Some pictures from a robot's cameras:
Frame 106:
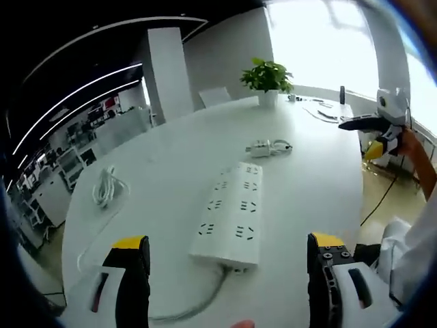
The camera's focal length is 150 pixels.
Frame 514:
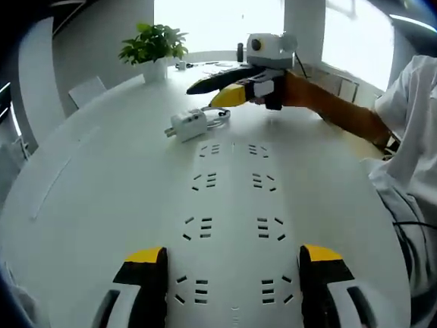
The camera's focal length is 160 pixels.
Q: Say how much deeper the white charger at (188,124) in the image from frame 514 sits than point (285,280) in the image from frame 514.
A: 15.6 cm
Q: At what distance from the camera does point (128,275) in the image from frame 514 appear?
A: 6.3 cm
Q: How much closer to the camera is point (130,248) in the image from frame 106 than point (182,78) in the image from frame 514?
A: 62.9 cm
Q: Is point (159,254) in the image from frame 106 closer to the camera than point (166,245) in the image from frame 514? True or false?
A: false
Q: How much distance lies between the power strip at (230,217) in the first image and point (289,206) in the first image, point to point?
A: 10.8 cm
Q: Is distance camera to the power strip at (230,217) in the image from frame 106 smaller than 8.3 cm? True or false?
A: false
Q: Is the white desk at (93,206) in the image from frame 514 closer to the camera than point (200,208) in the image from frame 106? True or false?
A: true
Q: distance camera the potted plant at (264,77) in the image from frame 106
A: 75.3 cm
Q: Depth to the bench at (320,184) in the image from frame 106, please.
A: 25.1 cm
